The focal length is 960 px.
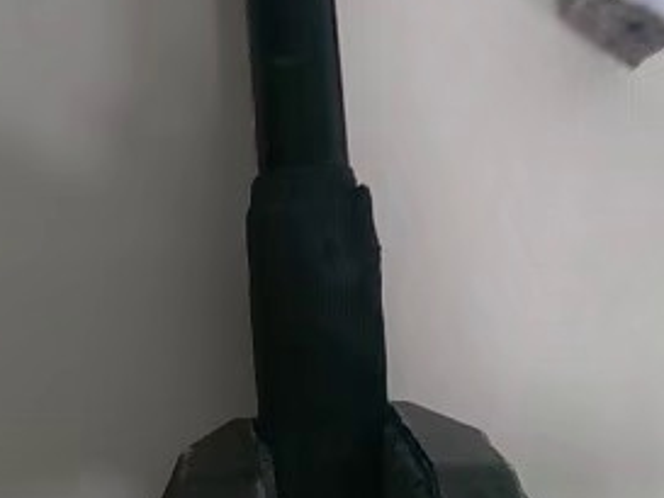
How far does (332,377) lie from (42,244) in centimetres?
3.4

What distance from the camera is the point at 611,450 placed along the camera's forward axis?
118 millimetres

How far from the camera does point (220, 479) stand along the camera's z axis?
0.247 feet

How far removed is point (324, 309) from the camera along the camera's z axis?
3.65 inches

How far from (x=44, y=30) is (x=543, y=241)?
6.1cm

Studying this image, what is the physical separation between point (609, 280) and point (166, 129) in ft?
0.183

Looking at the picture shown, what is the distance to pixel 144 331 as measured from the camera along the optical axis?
102 mm

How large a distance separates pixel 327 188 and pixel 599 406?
0.154ft

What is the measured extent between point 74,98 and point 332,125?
0.091 feet

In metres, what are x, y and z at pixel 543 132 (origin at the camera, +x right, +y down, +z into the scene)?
(0.025, -0.013, 0.118)

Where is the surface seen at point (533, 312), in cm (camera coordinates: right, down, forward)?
(2.4, 0.8, 11.6)

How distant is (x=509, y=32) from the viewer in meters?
0.117

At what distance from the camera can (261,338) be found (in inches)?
3.70

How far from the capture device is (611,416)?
0.118m

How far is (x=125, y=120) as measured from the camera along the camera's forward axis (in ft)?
0.338

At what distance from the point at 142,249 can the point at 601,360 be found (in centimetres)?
5.7

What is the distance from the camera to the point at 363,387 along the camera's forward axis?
92 mm

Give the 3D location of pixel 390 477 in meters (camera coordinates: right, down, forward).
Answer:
(0.005, 0.021, 0.086)
